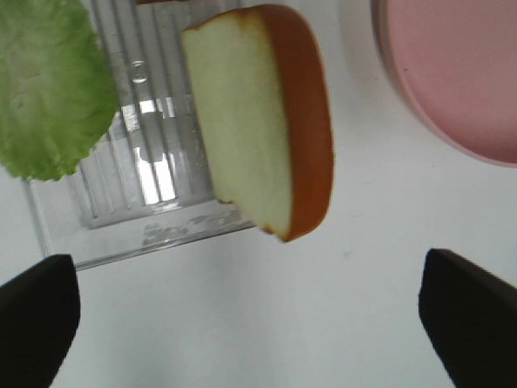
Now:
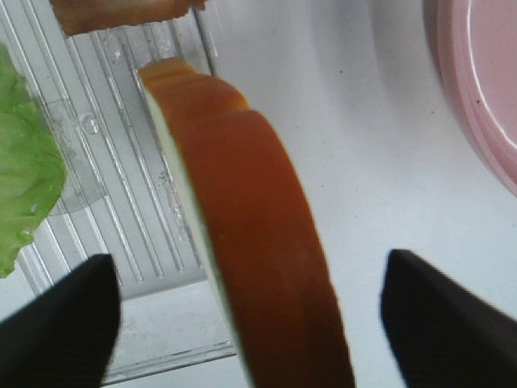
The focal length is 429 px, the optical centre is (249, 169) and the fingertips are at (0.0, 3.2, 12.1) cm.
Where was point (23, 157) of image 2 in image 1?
[88, 91]
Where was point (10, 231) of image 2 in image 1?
[75, 144]
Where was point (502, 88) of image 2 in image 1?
[422, 61]
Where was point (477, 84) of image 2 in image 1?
[404, 54]
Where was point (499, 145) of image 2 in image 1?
[424, 102]
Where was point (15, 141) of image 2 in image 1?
[85, 79]
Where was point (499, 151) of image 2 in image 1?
[424, 106]
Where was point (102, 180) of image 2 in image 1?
[141, 116]
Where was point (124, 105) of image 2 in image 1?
[165, 59]
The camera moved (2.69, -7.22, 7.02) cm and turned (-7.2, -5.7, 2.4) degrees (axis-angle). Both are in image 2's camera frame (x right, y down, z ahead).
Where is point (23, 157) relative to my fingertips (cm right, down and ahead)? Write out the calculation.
Match in image 1: (88, 91)
Lens distortion: small
Without the rotation = (88, 91) rotated by (7.2, 5.7, -2.4) degrees = (127, 43)
Shift in y = 43 - 157 = -114 px
Pixels from centre = 43 - 169 = -126 px
Depth = (focal length × move down - pixels from centre × move ahead) / shift = (429 × (-7.22) - (-126) × 7.02) / (-114) = (-3097.38 - (-884.52)) / (-114) = -2212.86 / (-114) = 19.4 cm
Right of the camera = (x - centre x) × depth / focal length = (23 - 249) × 19.4 / 429 = -10.2 cm
Down from the camera = (y - centre y) × depth / focal length = (157 - 169) × 19.4 / 429 = -0.5 cm
From the fingertips = (right, down, depth) - fingertips = (-10.2, -0.5, 19.4) - (0.0, 3.2, 12.1) = (-10.2, -3.7, 7.3) cm
If I closed now, would that point be between the fingertips? no
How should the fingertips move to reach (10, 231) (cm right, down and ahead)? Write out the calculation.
Match in image 1: (75, 144)
Lens distortion: small
Without the rotation = (75, 144) rotated by (7.2, 5.7, -2.4) degrees = (119, 97)
Shift in y = 97 - 231 = -134 px
Pixels from centre = 97 - 169 = -72 px
Depth = (focal length × move down - pixels from centre × move ahead) / shift = (429 × (-7.22) - (-72) × 7.02) / (-134) = (-3097.38 - (-505.44)) / (-134) = -2591.94 / (-134) = 19.3 cm
Right of the camera = (x - centre x) × depth / focal length = (10 - 249) × 19.3 / 429 = -10.8 cm
Down from the camera = (y - centre y) × depth / focal length = (231 - 169) × 19.3 / 429 = 2.8 cm
From the fingertips = (right, down, depth) - fingertips = (-10.8, 2.8, 19.3) - (0.0, 3.2, 12.1) = (-10.8, -0.4, 7.2) cm
If I closed now, would that point be between the fingertips? no
